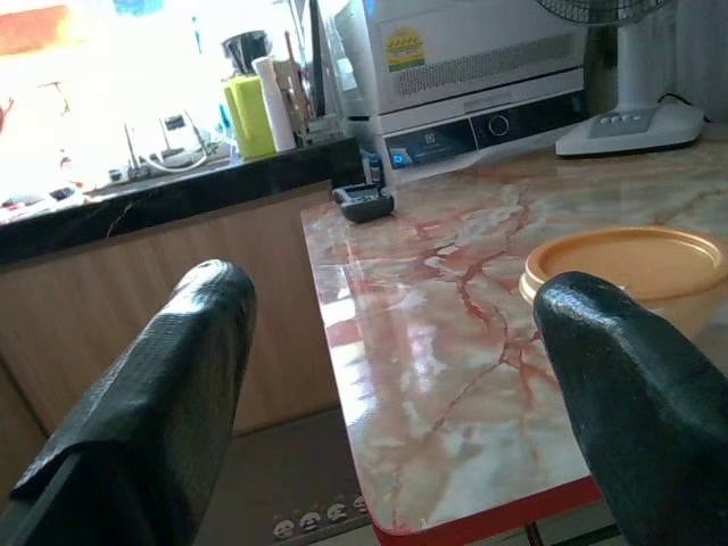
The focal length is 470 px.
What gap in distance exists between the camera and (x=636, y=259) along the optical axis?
0.322 m

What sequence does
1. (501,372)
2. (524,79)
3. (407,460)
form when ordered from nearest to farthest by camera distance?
(407,460) < (501,372) < (524,79)

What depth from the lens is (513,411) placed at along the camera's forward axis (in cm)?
26.8

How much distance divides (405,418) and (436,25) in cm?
85.1

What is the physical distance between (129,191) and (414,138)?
65.0cm

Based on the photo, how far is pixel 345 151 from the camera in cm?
106.0

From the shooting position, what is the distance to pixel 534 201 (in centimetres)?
62.4

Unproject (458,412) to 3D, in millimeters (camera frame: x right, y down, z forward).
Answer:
(55, 83, 277)

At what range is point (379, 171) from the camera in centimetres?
104.0

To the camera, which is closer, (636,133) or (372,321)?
(372,321)

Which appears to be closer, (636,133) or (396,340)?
(396,340)

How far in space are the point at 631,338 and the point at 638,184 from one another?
62.3 centimetres

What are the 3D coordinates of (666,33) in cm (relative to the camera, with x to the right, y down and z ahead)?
(55.6, -44.8, 85.5)

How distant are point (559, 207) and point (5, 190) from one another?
138.8 centimetres

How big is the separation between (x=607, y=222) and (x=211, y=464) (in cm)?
52.8

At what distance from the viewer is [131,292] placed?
1103 millimetres

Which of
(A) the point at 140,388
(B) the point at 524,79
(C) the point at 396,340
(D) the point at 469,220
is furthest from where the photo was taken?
(B) the point at 524,79

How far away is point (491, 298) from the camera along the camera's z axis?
15.78 inches

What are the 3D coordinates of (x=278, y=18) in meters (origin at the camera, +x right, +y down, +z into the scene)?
(-0.237, -0.676, 1.219)

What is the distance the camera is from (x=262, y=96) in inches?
41.22

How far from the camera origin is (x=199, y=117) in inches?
50.44

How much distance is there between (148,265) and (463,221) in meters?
0.801

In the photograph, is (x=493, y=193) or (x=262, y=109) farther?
(x=262, y=109)
